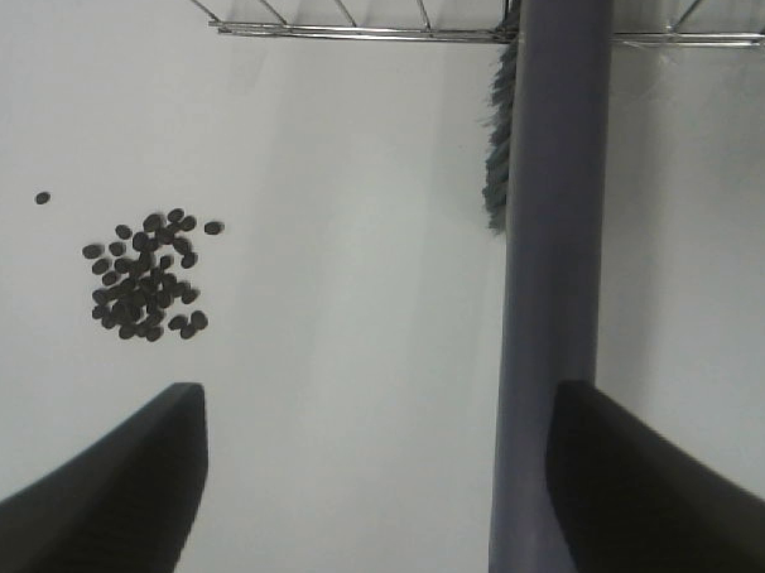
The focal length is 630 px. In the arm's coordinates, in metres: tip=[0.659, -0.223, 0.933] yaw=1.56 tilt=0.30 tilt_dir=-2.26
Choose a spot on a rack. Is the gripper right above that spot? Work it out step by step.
Rack: at (674, 33)
Spot straight below the gripper: (464, 255)
Gap right in the image ≈ 0.091 m
Gap up in the image ≈ 0.106 m
Image right, in the arm's axes = (cos(yaw), sin(yaw)) = (cos(1.56), sin(1.56)) = (0.011, 1.000)
Image up, in the arm's axes = (-sin(yaw), cos(yaw)) = (-1.000, 0.011)
Move = gap right · image right + gap up · image up = 0.091 · (0.011, 1.000) + 0.106 · (-1.000, 0.011) = (-0.105, 0.092) m
Goal = tip + move = (0.659, -0.223) + (-0.105, 0.092) = (0.554, -0.131) m
Distance to move = √((-0.105)² + 0.092²) = 0.140 m
Lined up (within 0.02 m)? 0.140 ≥ 0.02, so no
